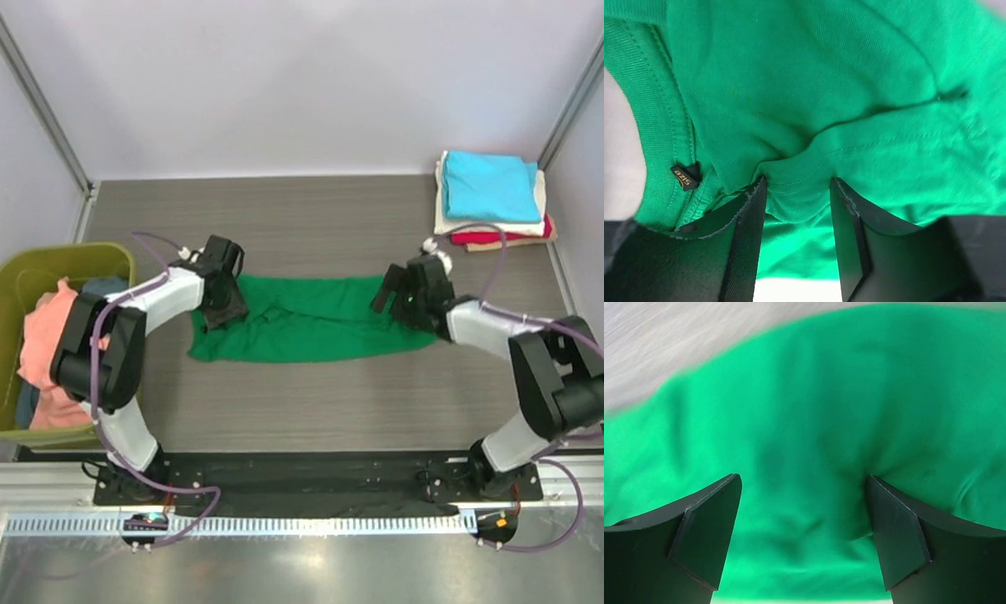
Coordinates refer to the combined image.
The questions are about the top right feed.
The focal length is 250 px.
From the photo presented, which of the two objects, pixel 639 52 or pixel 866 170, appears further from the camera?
pixel 866 170

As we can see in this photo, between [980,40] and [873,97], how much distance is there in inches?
2.38

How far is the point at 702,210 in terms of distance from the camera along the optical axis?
0.153 meters

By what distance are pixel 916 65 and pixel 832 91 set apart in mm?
44

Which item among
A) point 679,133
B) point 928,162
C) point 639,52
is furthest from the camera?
point 928,162

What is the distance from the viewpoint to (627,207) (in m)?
0.146

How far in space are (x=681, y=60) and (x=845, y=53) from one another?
77mm

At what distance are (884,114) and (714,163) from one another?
0.098 meters

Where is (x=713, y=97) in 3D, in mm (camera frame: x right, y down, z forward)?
(-46, -27, 121)

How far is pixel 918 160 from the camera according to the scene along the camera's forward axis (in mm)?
150

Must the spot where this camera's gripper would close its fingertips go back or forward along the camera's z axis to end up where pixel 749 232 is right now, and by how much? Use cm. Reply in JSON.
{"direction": "back", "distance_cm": 4.7}

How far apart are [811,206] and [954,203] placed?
0.333 feet

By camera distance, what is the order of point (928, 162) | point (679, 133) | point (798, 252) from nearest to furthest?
point (679, 133), point (928, 162), point (798, 252)

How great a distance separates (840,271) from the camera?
117 millimetres

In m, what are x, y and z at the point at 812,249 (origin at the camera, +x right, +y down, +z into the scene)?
(0.006, 0.075, 0.191)

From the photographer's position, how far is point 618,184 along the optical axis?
0.137 meters

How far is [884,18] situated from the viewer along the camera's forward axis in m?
0.114

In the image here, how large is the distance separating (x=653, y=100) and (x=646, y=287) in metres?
0.105

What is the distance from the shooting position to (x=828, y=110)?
0.131 meters

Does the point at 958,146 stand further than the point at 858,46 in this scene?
Yes

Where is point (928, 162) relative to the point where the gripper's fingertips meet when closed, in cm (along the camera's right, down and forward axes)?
(8.0, -1.2, 0.4)

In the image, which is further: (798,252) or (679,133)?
(798,252)

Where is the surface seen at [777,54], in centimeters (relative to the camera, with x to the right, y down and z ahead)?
(-1.3, -4.6, 11.7)

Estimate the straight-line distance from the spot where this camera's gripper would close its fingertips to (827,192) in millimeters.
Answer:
19

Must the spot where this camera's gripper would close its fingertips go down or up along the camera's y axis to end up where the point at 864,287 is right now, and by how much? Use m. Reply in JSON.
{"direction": "down", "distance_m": 0.023}

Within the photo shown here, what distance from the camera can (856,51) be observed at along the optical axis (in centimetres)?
11.9

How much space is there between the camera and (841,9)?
0.356 ft
